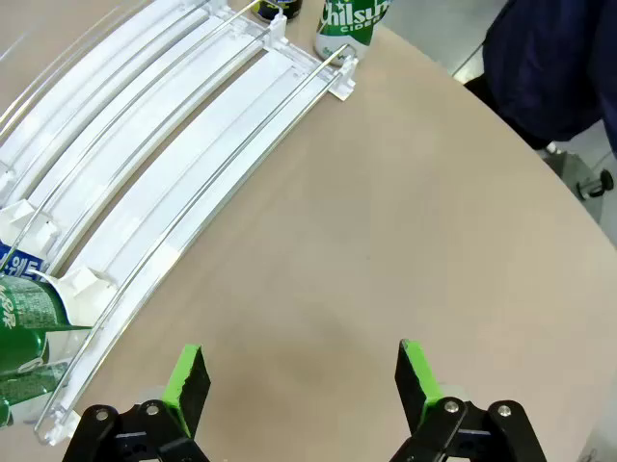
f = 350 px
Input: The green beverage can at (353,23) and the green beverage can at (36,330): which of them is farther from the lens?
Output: the green beverage can at (353,23)
